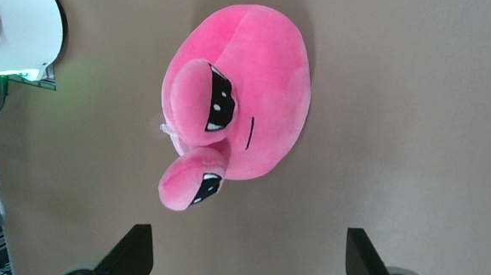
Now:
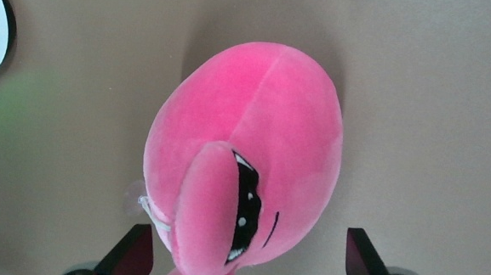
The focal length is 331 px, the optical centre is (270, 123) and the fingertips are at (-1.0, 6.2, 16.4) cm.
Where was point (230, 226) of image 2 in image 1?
[205, 103]
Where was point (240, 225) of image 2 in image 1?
[215, 108]
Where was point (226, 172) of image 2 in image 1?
[202, 71]
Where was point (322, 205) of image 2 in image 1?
[295, 125]
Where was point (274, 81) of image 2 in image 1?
[245, 26]
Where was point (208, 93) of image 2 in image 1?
[201, 40]
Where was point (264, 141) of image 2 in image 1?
[238, 66]
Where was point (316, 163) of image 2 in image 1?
[280, 82]
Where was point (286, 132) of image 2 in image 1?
[254, 60]
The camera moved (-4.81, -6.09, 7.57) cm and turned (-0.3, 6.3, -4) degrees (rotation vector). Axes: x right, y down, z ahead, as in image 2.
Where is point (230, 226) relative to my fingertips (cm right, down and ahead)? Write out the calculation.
Match in image 1: (205, 103)
Lens distortion: small
Corrected for the turn = (205, 103) rotated by (0.3, -6.3, 4) degrees = (168, 95)
Disparity in y = 95 - 226 = -131 px
Pixels from centre = 95 - 123 = -28 px
Depth = (focal length * move down - pixels from centre * move ahead) / disparity = (331 * (-6.09) - (-28) * 7.57) / (-131) = (-2015.79 - (-211.96)) / (-131) = -1803.83 / (-131) = 13.8 cm
Right of the camera = (x - centre x) * depth / focal length = (230 - 270) * 13.8 / 331 = -1.7 cm
Down from the camera = (y - centre y) * depth / focal length = (226 - 123) * 13.8 / 331 = 4.3 cm
From the fingertips = (right, down, depth) - fingertips = (-1.7, 4.3, 13.8) - (-1.0, 6.2, 16.4) = (-0.7, -1.9, -2.6) cm
If I closed now, would that point be between the fingertips? no
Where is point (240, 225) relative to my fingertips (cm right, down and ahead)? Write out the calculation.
Match in image 1: (215, 108)
Lens distortion: small
Corrected for the turn = (215, 108) rotated by (0.3, -6.3, 4) degrees = (178, 101)
Disparity in y = 101 - 225 = -124 px
Pixels from centre = 101 - 123 = -22 px
Depth = (focal length * move down - pixels from centre * move ahead) / disparity = (331 * (-6.09) - (-22) * 7.57) / (-124) = (-2015.79 - (-166.54)) / (-124) = -1849.25 / (-124) = 14.9 cm
Right of the camera = (x - centre x) * depth / focal length = (240 - 270) * 14.9 / 331 = -1.4 cm
Down from the camera = (y - centre y) * depth / focal length = (225 - 123) * 14.9 / 331 = 4.6 cm
From the fingertips = (right, down, depth) - fingertips = (-1.4, 4.6, 14.9) - (-1.0, 6.2, 16.4) = (-0.4, -1.6, -1.5) cm
If I closed now, would that point be between the fingertips? maybe
